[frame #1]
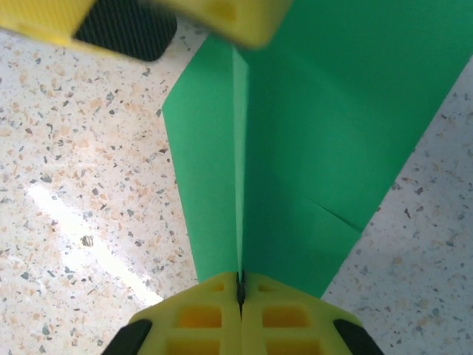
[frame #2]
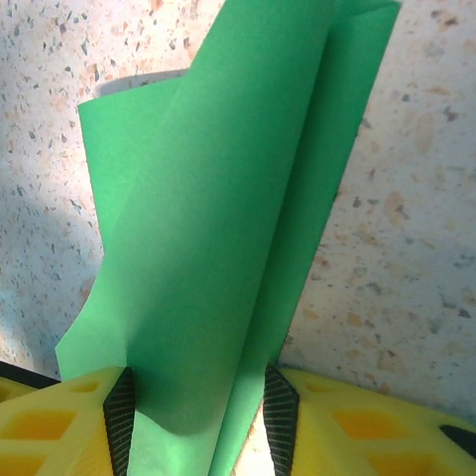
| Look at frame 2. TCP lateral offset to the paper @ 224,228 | right: 0.4 centimetres |
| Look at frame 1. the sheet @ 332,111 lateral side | right |
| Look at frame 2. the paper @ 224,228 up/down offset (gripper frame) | up: 4.1 centimetres |
